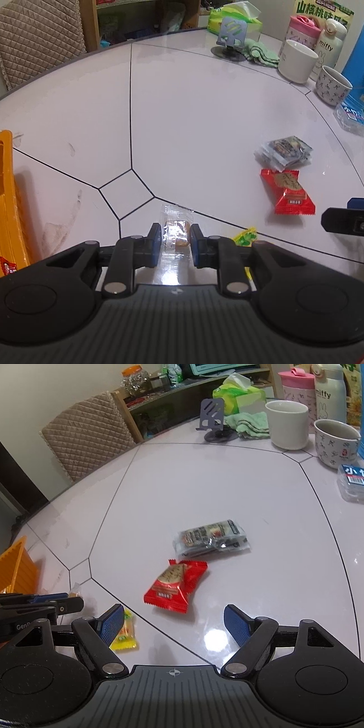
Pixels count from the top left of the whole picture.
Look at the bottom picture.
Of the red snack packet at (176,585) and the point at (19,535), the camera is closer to the red snack packet at (176,585).
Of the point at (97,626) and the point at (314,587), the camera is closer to the point at (97,626).
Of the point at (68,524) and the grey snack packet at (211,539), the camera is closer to the grey snack packet at (211,539).
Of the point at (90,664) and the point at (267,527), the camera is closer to the point at (90,664).
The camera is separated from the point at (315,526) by 23.3 cm.
